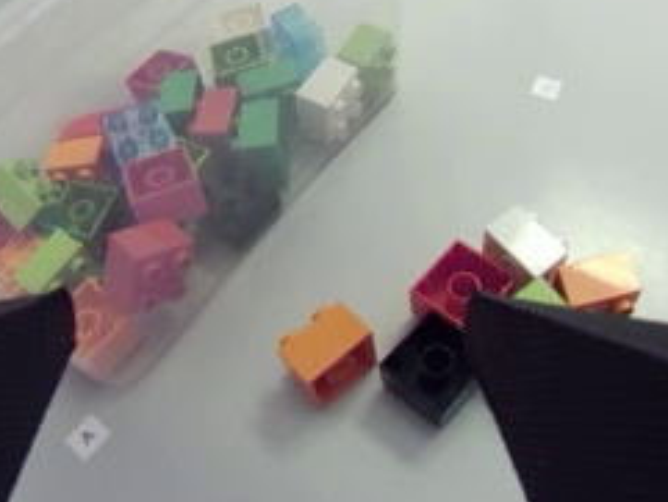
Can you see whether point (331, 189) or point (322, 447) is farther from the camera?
Point (331, 189)
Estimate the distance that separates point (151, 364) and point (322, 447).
3.3 inches
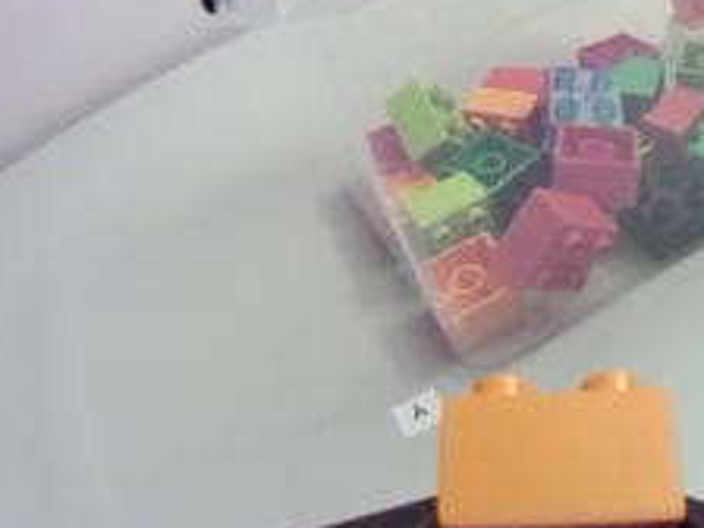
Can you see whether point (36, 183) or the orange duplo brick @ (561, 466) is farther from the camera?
Point (36, 183)
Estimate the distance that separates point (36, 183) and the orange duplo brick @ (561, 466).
18.8 inches
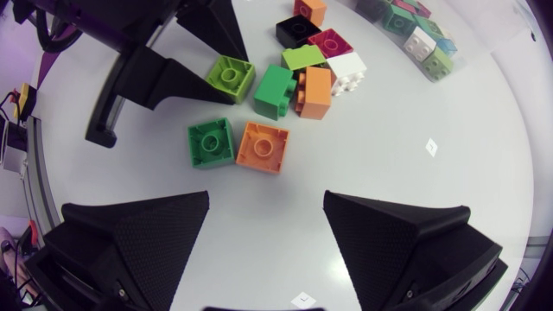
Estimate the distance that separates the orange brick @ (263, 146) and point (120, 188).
6.0 inches
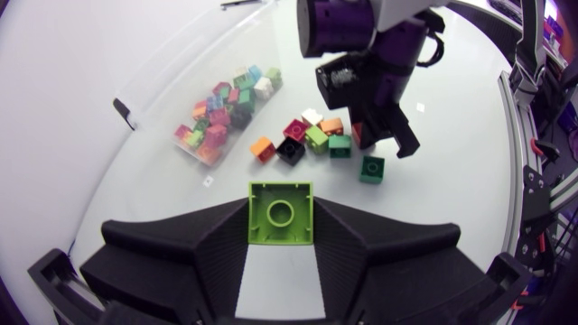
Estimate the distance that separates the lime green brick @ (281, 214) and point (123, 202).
18.4 inches
